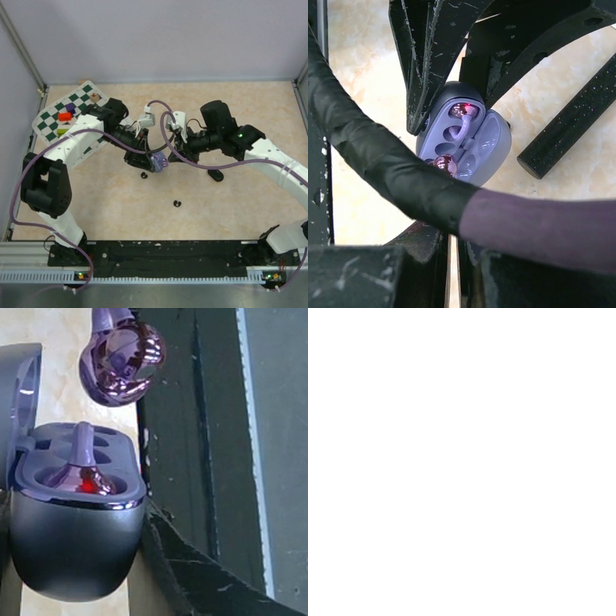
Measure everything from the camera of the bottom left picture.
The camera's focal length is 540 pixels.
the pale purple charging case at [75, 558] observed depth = 0.10 m.
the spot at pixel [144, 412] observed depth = 0.41 m.
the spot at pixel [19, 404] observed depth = 0.10 m.
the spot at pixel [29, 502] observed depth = 0.10 m.
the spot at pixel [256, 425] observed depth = 0.49 m.
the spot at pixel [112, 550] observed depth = 0.11 m.
